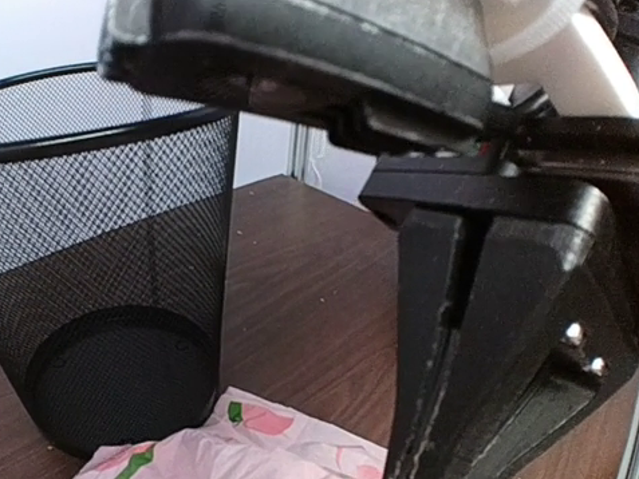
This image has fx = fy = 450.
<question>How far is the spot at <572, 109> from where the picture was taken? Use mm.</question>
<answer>82 millimeters</answer>
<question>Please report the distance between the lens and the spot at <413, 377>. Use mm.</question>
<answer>95 millimeters</answer>
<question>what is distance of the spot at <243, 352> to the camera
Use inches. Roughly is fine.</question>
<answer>17 inches</answer>
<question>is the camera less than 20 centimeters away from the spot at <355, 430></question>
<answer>Nope</answer>
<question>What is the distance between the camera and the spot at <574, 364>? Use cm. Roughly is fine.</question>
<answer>9 centimeters</answer>
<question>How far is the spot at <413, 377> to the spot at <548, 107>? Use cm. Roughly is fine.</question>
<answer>7 centimeters</answer>
